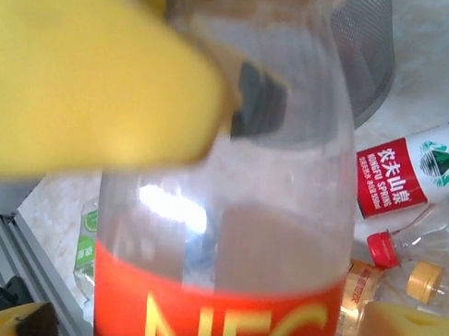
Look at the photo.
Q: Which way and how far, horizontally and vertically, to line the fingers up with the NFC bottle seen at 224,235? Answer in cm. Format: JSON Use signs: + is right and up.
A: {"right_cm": 0.3, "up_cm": 3.4}
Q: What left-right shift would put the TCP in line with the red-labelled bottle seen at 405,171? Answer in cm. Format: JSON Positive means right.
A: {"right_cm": 16.6}
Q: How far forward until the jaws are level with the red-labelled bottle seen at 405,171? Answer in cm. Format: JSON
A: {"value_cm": 20.6}
